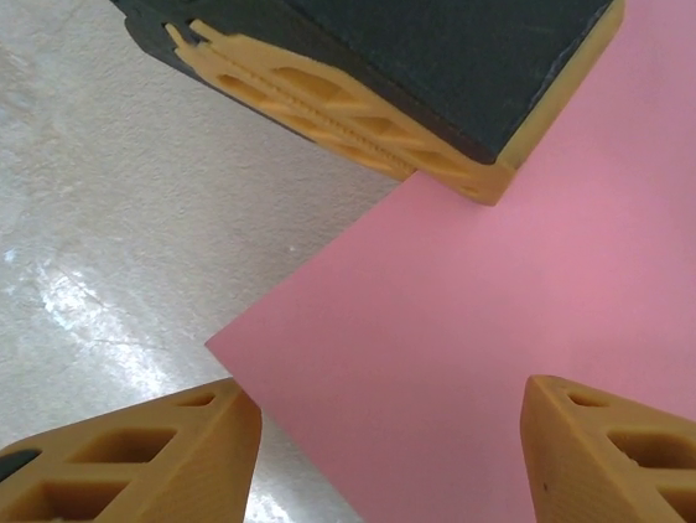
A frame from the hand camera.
The remaining forward travel before the fingers are even with the pink paper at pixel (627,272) is 0.03 meters.
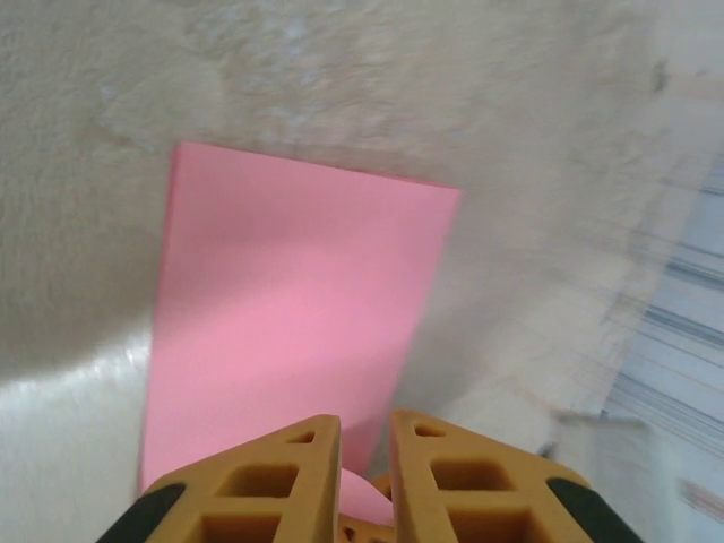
The remaining forward travel before the fingers are even with the pink paper at pixel (298,268) is 0.04 meters.
